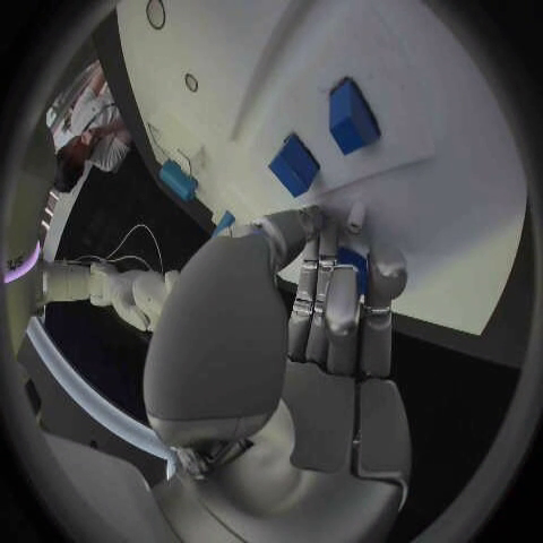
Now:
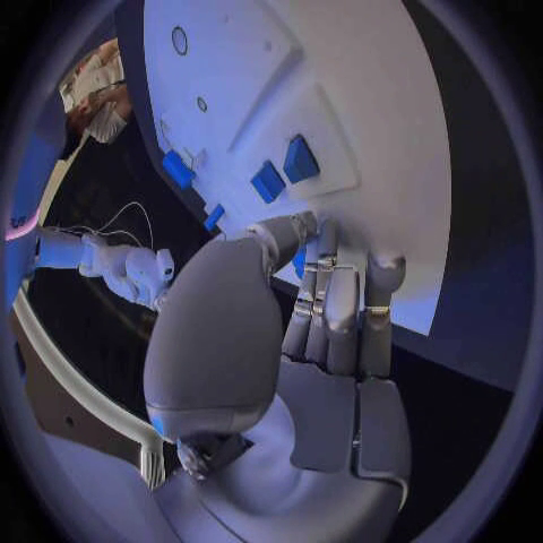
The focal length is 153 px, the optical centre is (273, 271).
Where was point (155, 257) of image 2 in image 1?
[164, 280]
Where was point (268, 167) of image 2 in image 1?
[294, 143]
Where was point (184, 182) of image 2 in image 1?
[187, 194]
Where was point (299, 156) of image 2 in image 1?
[351, 109]
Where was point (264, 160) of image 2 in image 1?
[285, 135]
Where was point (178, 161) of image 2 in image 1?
[176, 170]
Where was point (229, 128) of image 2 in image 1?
[230, 102]
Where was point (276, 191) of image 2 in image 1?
[309, 176]
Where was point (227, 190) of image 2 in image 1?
[236, 192]
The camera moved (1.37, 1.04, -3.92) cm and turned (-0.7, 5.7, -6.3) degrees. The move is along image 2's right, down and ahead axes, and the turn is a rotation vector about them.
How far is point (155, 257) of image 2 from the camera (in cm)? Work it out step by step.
Same point in image 1: (164, 280)
Lens distortion: too large to triangulate
Depth ≈ 29.8 cm
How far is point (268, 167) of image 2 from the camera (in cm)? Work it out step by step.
Same point in image 1: (294, 143)
Lens distortion: too large to triangulate
Depth ≈ 10.8 cm
